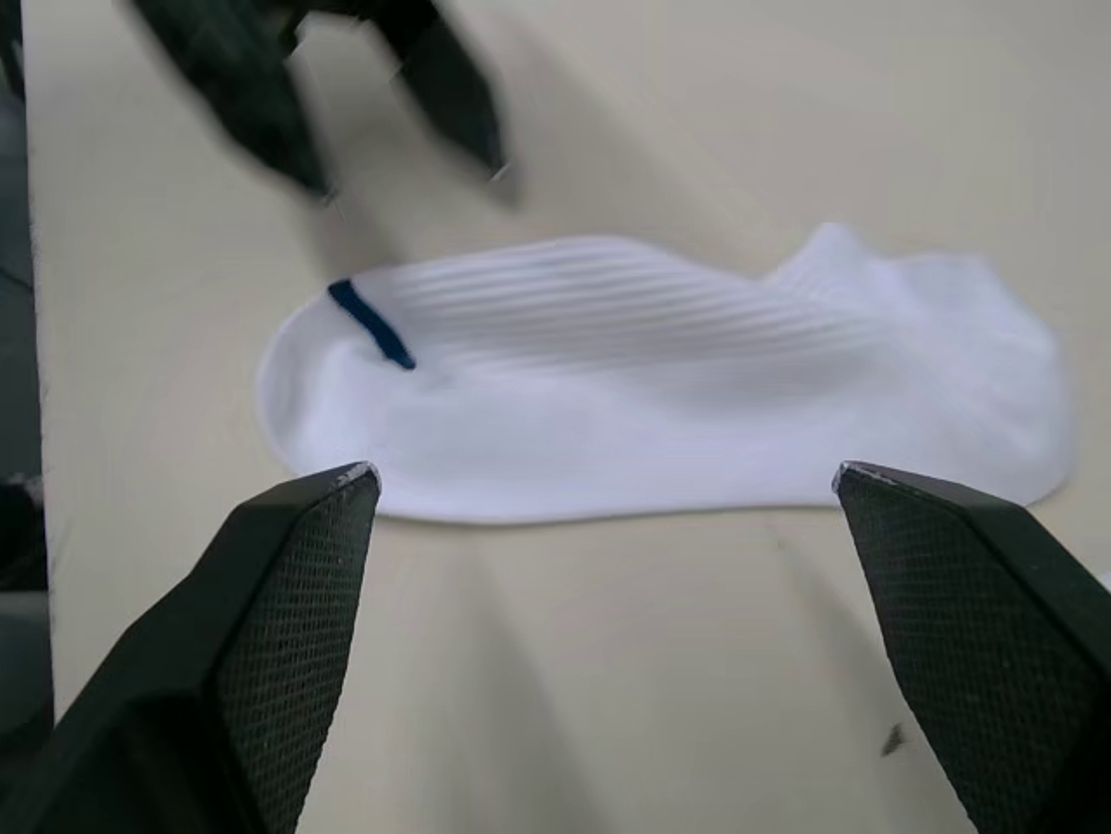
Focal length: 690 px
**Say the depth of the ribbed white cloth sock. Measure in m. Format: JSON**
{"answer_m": 0.198}

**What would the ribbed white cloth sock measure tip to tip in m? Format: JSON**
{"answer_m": 0.237}

